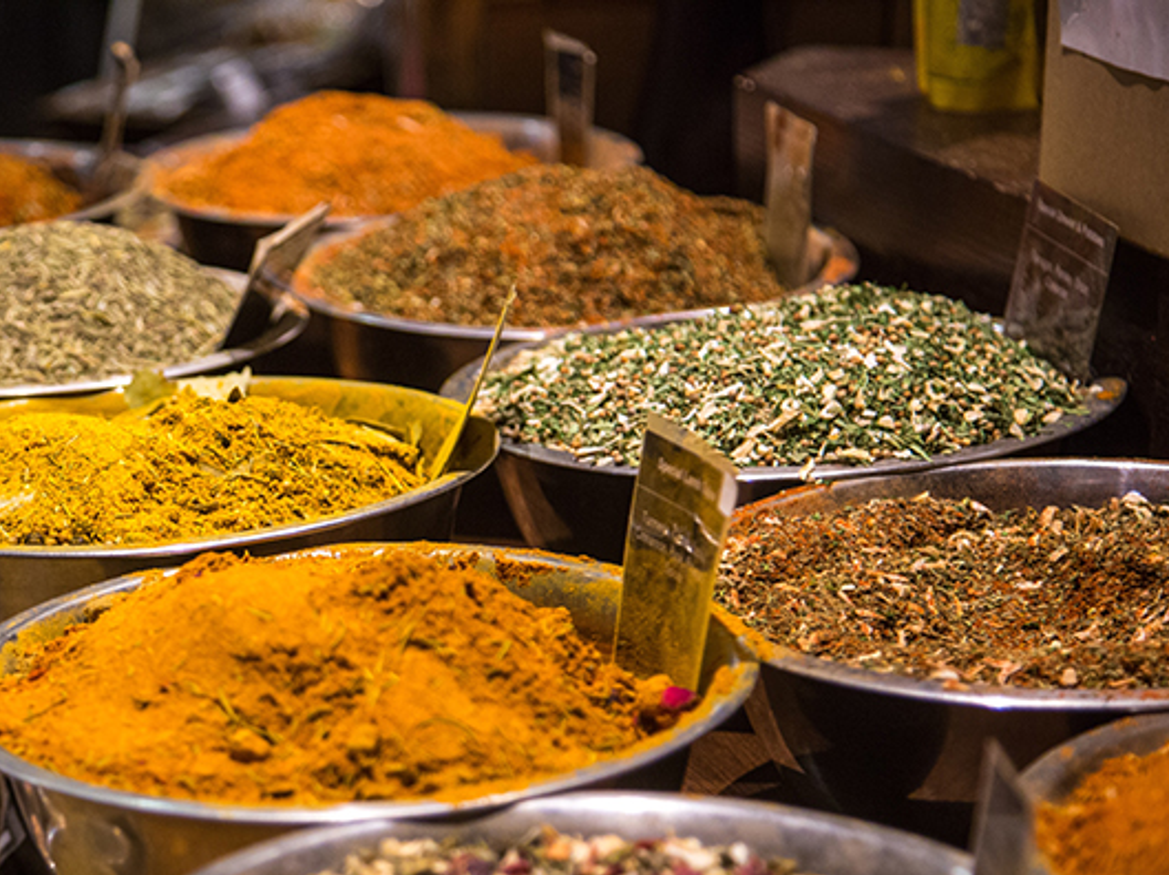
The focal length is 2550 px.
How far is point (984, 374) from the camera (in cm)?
136.7
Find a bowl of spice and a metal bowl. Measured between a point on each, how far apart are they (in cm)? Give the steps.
Bowl of spice: pixel (317, 703), depth ≈ 107.6 cm
Metal bowl: pixel (197, 836), depth ≈ 100.2 cm
Offset in the image plane ≈ 7.0 cm
Depth offset = 107.6 − 100.2 = 7.4 cm
Distance = √(offset in the image plane² + depth offset²) = √(7.0² + 7.4²) = 10.2 cm
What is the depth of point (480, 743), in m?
1.033
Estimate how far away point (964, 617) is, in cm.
116.0
